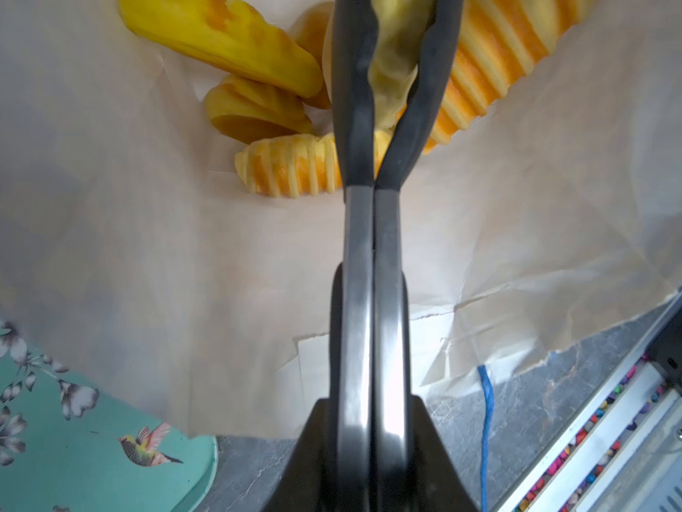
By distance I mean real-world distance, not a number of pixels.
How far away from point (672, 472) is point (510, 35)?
39.2cm

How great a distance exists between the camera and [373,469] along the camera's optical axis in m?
0.065

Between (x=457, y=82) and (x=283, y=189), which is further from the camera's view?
(x=283, y=189)

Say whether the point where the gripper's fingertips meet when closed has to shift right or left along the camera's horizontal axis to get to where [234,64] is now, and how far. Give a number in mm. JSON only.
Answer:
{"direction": "left", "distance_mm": 65}

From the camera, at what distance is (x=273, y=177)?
19.6cm

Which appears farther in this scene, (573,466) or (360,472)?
(573,466)

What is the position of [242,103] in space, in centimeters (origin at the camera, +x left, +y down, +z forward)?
(6.0, -8.9, 18.4)

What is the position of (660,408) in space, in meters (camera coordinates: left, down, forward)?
(-0.315, 0.140, 0.260)

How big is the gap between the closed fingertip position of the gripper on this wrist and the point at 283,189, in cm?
14.6

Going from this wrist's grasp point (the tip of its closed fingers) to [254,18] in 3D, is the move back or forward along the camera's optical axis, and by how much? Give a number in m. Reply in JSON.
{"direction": "forward", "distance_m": 0.065}

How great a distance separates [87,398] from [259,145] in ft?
0.892

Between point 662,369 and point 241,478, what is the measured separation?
1.353ft

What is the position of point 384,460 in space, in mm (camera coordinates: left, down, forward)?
(-10, 41, 62)

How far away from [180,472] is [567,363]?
37.3cm

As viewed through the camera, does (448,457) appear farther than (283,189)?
No

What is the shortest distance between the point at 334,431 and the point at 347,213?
0.153ft

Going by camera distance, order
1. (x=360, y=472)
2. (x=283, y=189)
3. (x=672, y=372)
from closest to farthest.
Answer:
(x=360, y=472)
(x=283, y=189)
(x=672, y=372)

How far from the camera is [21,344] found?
0.953 feet

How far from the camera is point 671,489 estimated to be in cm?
24.9

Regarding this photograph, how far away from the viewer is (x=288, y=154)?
18.9 cm

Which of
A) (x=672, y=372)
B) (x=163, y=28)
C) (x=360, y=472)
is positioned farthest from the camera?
(x=672, y=372)

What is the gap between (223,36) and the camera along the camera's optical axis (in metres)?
0.153

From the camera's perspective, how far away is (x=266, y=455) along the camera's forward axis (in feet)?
0.885

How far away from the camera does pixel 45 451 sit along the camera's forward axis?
27.7cm

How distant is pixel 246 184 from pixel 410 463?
7.28 inches

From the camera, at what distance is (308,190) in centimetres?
20.1

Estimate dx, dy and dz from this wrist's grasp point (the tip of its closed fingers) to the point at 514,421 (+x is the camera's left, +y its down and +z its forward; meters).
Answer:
(-0.159, 0.097, 0.168)
